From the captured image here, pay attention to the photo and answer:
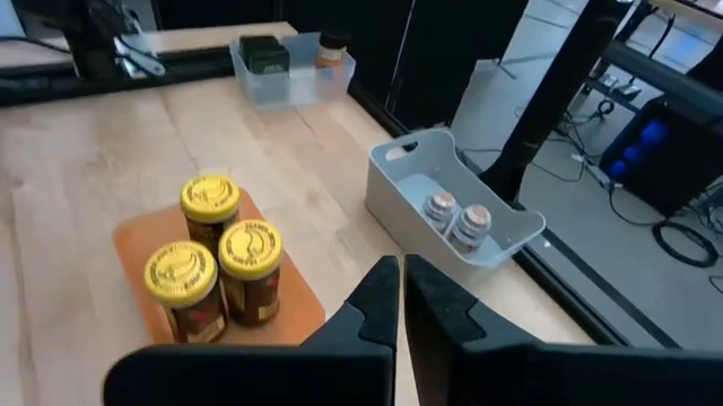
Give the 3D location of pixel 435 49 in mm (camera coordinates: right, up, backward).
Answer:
(330, 728, -1702)

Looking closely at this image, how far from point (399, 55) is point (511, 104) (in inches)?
51.77

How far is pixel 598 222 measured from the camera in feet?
6.179

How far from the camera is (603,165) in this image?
2226 mm

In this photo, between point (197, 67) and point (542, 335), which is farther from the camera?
point (197, 67)

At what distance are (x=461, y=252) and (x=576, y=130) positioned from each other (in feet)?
8.252

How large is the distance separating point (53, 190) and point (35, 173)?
3.9cm

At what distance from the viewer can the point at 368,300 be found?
74mm

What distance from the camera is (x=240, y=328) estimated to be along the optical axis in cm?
35.2

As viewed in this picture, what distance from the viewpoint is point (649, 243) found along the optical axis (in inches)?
72.71

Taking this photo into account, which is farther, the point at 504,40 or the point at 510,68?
the point at 510,68

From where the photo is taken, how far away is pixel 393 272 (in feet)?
0.295

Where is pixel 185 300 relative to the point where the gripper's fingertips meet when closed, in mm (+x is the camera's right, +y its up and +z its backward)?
(-137, -49, -149)

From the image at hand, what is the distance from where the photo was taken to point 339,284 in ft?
1.334

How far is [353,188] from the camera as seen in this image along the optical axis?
0.512 metres

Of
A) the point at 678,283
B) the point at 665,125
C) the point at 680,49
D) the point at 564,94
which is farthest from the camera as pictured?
the point at 680,49

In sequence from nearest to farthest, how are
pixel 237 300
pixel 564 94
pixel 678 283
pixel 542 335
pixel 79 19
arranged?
pixel 237 300
pixel 542 335
pixel 79 19
pixel 564 94
pixel 678 283

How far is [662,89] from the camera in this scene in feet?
6.539

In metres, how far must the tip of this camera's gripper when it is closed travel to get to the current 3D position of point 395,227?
0.338

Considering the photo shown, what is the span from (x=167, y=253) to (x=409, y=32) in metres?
1.534

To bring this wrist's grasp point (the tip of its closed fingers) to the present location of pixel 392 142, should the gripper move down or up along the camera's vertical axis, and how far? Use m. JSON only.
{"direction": "up", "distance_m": 0.098}

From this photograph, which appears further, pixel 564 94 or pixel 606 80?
pixel 606 80

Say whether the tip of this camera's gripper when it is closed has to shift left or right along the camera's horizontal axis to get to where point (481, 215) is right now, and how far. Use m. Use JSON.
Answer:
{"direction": "right", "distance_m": 0.127}

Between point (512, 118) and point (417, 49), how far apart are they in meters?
1.118

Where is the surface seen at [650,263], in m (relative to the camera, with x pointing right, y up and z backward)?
(1.374, -0.281, -1.746)

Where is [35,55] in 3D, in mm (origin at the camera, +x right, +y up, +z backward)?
(-519, 236, -573)

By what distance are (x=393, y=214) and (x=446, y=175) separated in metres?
0.133
